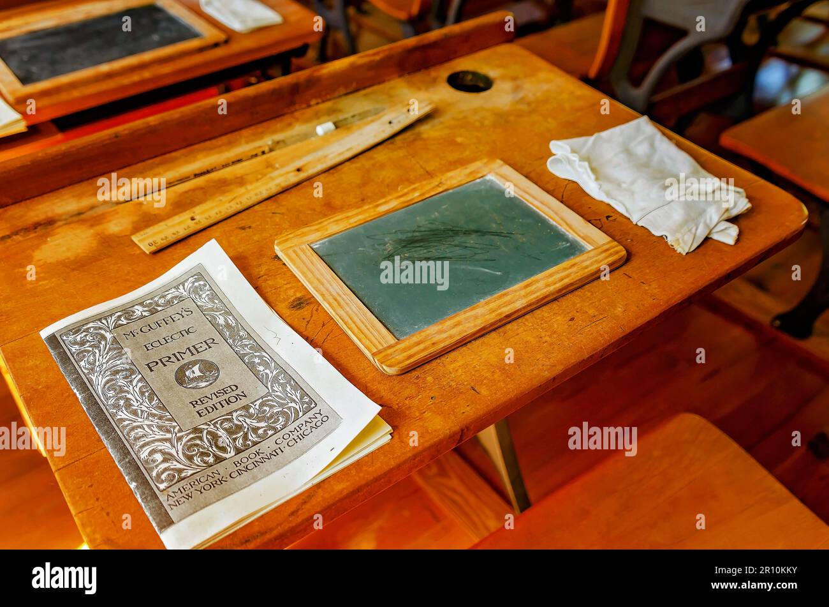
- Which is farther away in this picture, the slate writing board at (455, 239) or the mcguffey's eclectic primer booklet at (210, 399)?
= slate writing board
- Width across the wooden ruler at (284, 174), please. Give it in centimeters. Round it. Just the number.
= 3
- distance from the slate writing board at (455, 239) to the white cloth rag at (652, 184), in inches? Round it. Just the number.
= 6
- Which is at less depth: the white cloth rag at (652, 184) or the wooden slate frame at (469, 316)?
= wooden slate frame
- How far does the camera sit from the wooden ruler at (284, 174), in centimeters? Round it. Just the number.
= 74
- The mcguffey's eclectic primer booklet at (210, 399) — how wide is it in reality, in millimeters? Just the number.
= 135
